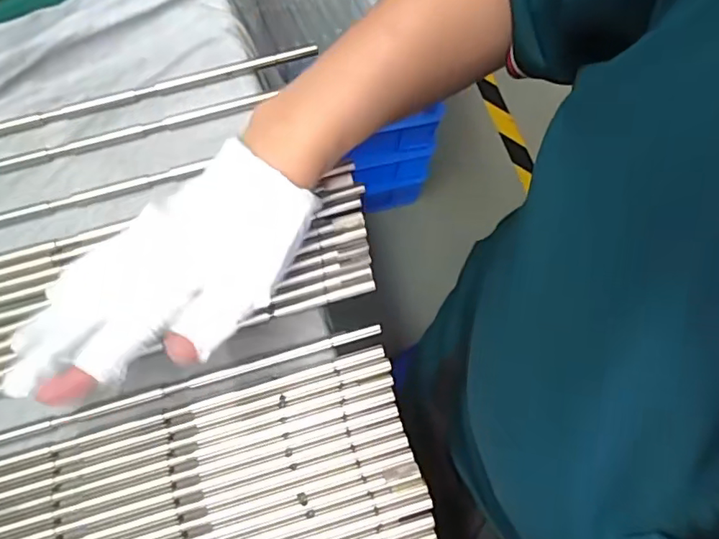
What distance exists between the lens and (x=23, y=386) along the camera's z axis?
25.1 centimetres

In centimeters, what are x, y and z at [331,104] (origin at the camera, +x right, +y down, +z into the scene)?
(-1.4, -8.4, 29.0)

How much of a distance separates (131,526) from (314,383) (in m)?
0.116

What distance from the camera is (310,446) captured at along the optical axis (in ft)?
0.979

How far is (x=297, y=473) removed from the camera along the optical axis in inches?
11.60

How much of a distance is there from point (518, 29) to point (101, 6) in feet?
0.855

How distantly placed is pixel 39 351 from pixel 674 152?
272mm

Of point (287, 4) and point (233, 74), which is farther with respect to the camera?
point (287, 4)

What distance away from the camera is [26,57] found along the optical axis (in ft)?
1.153

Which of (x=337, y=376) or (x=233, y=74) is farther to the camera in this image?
(x=233, y=74)

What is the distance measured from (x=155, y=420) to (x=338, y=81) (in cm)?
20.2

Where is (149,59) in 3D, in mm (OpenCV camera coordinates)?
(-139, -138, 371)

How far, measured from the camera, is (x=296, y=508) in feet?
0.948

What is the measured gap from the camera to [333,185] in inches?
13.56

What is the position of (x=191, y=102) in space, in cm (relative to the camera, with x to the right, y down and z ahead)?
(-10.8, -10.7, 36.2)

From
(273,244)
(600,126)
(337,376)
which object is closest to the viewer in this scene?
(600,126)

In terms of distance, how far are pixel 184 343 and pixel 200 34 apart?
237 millimetres

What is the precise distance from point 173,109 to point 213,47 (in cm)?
5.4

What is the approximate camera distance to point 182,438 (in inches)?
11.76

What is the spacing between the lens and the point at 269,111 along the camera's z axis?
289 mm

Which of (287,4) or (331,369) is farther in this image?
(287,4)

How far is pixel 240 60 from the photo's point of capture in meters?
0.374

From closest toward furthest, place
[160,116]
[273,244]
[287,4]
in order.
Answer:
[273,244], [160,116], [287,4]
